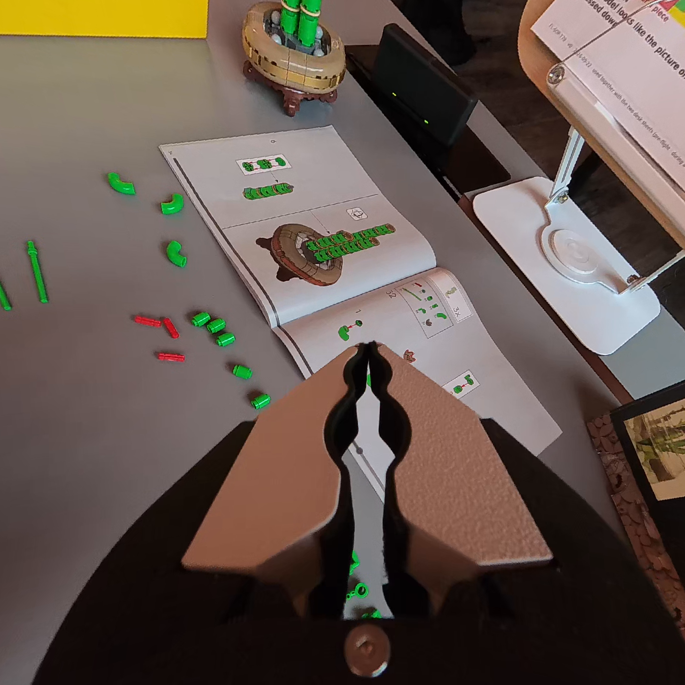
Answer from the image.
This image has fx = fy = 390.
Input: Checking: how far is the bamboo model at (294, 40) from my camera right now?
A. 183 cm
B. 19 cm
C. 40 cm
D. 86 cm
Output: C.
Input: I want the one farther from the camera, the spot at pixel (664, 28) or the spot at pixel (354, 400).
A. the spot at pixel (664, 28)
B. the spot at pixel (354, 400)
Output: A.
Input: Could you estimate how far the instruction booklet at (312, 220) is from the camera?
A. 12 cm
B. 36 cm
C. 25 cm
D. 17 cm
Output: B.
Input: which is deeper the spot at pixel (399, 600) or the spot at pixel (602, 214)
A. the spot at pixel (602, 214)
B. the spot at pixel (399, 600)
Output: A.
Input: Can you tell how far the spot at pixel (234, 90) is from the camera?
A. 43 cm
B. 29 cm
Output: A.
